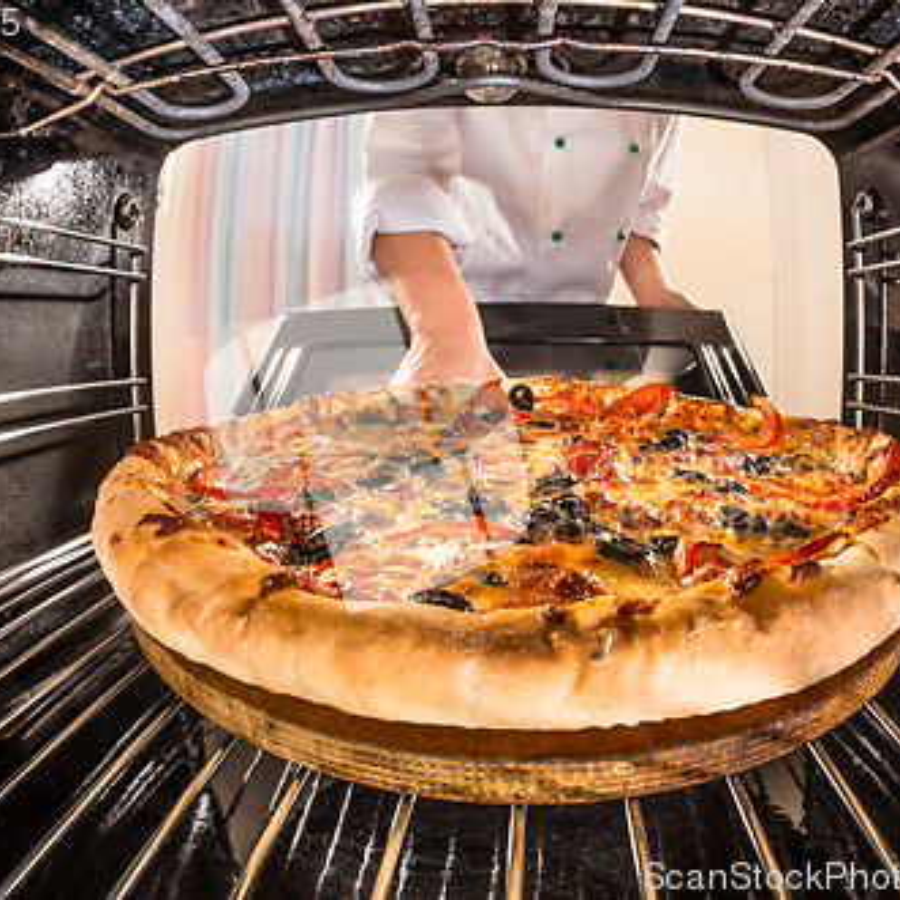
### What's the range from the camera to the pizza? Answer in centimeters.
The picture puts the pizza at a depth of 40.1 cm.

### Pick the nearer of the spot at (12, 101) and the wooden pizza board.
Of the spot at (12, 101) and the wooden pizza board, nearest the camera position is the wooden pizza board.

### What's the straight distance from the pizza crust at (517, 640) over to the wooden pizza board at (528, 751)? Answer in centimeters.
The estimated distance from the wooden pizza board at (528, 751) to the pizza crust at (517, 640) is 3.6 cm.

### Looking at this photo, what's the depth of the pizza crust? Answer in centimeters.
The pizza crust lies at roughly 30.2 cm from the camera.

